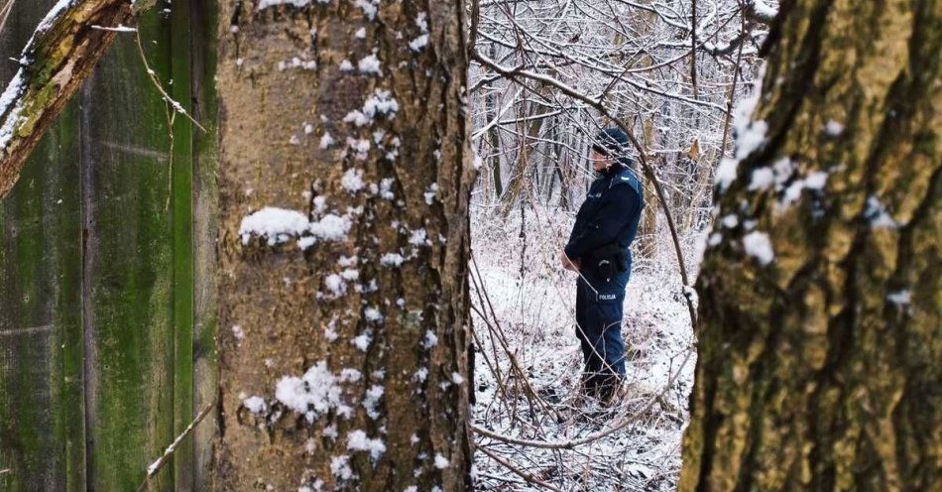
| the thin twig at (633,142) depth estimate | 3.472m |
